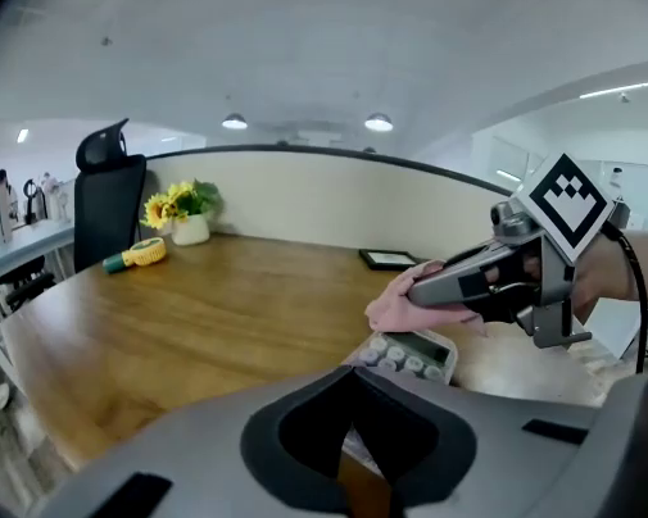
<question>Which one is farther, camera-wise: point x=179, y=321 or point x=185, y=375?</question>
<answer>Point x=179, y=321.</answer>
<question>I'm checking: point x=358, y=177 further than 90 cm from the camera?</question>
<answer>No.</answer>
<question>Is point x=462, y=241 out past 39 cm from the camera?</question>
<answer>Yes.</answer>
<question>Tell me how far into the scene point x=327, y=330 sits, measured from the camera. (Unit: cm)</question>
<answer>24.0 cm.</answer>
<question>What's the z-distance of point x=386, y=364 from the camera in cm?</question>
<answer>15.3 cm.</answer>
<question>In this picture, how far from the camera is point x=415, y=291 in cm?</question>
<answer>17.2 cm.</answer>
